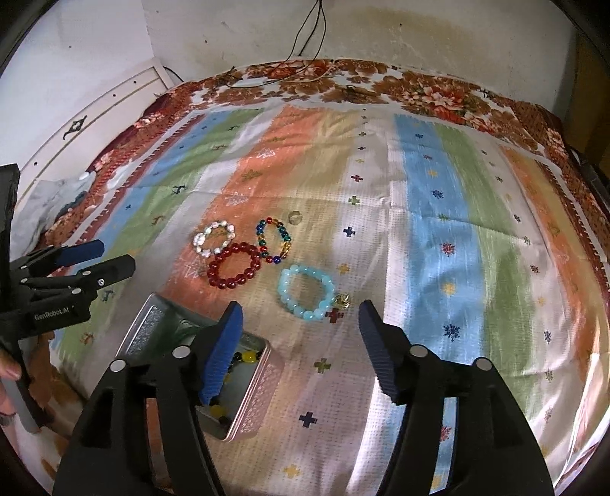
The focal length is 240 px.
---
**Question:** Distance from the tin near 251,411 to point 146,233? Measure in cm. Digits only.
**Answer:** 34.1

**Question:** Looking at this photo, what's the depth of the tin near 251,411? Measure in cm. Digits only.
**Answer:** 14.3

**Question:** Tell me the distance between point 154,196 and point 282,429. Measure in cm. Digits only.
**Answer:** 46.3

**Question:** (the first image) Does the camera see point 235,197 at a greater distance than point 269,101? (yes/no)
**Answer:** No

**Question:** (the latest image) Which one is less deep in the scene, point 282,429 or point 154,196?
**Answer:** point 282,429

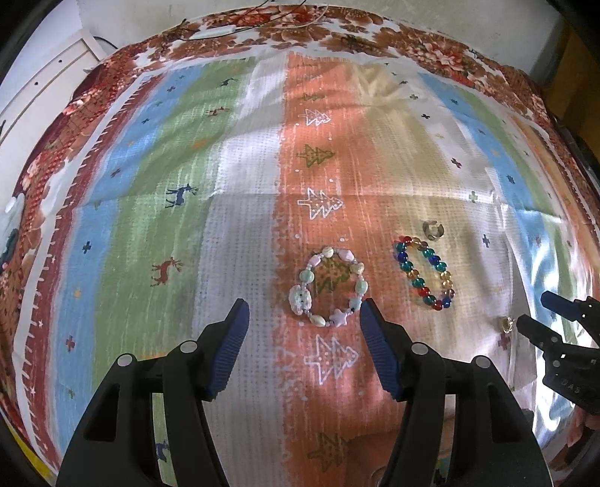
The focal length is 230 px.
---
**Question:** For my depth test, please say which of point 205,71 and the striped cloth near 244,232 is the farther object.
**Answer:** point 205,71

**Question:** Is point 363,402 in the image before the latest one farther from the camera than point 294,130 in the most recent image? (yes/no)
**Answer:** No

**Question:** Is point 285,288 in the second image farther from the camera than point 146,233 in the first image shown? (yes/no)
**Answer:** No

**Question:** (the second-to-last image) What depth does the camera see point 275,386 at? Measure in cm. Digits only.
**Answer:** 19.0

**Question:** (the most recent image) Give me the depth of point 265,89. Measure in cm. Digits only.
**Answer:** 30.2

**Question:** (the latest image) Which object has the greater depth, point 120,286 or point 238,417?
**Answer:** point 120,286

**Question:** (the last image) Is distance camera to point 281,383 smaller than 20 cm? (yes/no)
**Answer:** Yes

